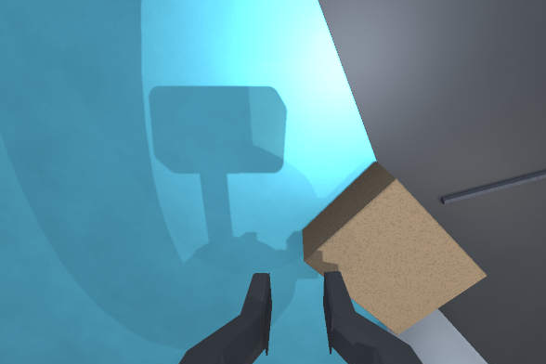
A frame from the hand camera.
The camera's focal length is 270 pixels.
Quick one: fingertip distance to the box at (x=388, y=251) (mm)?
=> 62 millimetres
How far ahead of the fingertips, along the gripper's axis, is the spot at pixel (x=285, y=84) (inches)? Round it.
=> 3 inches
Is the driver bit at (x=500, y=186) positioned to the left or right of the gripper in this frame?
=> right
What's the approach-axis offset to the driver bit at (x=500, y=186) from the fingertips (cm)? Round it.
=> 7 centimetres
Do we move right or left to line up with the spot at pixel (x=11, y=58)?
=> left
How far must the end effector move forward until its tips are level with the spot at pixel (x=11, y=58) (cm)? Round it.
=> 8 centimetres
